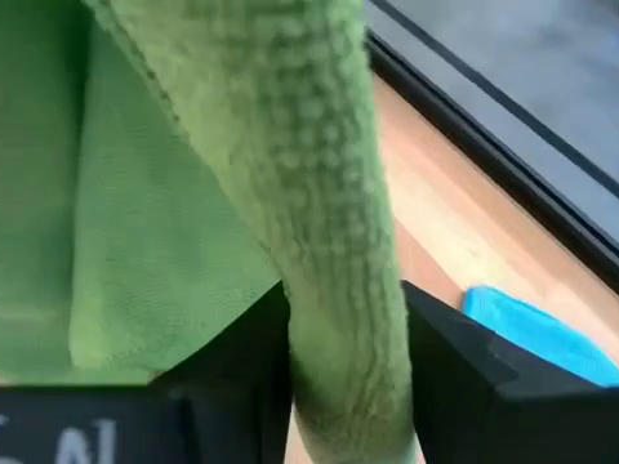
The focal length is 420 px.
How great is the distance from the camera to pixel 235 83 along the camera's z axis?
5.4cm

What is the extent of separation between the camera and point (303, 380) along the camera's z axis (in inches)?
3.12

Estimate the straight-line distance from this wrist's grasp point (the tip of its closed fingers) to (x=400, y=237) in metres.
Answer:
0.228

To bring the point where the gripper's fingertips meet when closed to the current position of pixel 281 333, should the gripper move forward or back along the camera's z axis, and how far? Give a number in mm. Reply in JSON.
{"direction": "back", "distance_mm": 35}

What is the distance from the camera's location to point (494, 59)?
6.155ft

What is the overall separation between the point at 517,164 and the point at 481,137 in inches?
1.56

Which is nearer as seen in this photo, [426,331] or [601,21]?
[426,331]

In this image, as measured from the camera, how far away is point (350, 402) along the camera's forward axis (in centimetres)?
7.7

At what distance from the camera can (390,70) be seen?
1.355 feet

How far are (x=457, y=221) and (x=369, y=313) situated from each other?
29.7 cm

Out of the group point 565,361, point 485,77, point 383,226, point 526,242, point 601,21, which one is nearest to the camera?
point 383,226

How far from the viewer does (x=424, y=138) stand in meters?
0.389

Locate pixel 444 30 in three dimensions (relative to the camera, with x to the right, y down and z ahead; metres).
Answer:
(0.635, -0.951, 1.959)

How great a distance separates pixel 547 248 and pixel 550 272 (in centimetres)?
2.3

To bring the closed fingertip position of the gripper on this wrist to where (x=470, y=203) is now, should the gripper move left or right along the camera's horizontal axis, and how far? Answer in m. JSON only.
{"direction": "right", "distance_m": 0.126}

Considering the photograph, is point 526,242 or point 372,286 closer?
point 372,286

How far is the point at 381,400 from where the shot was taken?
0.253ft

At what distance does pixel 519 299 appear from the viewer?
31.1 cm

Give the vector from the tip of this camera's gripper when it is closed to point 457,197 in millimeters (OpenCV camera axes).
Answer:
(115, -48, 247)

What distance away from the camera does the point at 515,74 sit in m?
1.835

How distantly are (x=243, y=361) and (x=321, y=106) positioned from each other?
3.9 cm

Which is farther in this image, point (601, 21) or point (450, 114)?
point (601, 21)

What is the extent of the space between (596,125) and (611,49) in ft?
1.992

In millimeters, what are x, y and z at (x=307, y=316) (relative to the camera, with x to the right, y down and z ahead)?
(0, 14, 71)

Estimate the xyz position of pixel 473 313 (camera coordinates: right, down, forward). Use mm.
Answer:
(116, 58, 294)

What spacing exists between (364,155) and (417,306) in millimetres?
40

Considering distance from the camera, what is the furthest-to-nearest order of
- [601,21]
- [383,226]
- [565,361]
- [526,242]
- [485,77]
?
[601,21]
[485,77]
[526,242]
[565,361]
[383,226]
